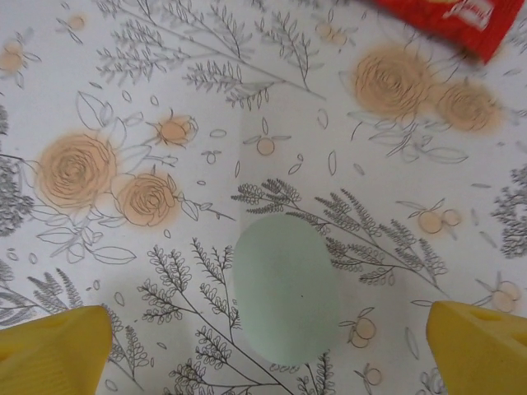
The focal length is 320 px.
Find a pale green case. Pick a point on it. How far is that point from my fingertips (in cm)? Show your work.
Where the fingertips would meet: at (269, 319), depth ≈ 9.3 cm
Pale green case: at (285, 284), depth ≈ 15.1 cm
Ahead = object depth - fingertip depth = 15.1 - 9.3 = 5.8 cm
Right of the fingertips ≈ 0.8 cm
Down from the fingertips ≈ 0.5 cm
Distance = √(ahead² + right² + down²) = √(5.8² + 0.8² + 0.5²) = 5.9 cm
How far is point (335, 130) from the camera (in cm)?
16.8
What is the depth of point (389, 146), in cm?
16.6
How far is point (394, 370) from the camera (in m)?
0.143
